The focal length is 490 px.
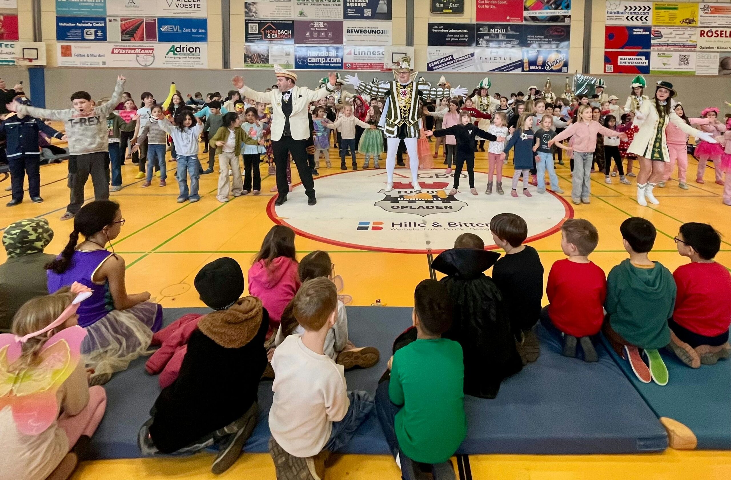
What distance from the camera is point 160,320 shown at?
3623 millimetres

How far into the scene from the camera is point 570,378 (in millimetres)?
2963

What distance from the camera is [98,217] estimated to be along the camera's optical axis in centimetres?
310

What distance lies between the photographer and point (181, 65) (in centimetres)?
1908

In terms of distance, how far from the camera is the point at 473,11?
18734mm

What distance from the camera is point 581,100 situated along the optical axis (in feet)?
44.9

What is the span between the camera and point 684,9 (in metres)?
18.4

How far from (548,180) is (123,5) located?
1730cm

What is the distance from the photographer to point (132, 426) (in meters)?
2.56

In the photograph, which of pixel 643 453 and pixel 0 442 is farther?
pixel 643 453

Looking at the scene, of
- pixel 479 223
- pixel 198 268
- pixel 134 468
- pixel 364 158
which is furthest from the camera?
pixel 364 158

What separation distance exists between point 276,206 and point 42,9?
17.7m

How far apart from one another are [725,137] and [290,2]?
51.1ft

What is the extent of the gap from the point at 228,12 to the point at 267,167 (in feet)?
33.9

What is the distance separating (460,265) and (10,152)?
7612mm

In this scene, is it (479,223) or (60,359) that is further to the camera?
(479,223)

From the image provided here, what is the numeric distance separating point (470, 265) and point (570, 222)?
0.95 metres

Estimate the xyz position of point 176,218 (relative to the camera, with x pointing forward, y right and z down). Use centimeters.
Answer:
(696, -270, -30)

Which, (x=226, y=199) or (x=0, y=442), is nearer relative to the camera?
(x=0, y=442)

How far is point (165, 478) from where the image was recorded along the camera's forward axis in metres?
2.35

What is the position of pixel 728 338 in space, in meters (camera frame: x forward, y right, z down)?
(3.22, 2.39, 0.65)

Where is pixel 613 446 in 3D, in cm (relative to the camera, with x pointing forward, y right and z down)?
(247, 126, 105)

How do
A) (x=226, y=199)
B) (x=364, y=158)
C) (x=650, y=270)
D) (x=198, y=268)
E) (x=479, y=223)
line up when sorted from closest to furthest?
(x=650, y=270) < (x=198, y=268) < (x=479, y=223) < (x=226, y=199) < (x=364, y=158)
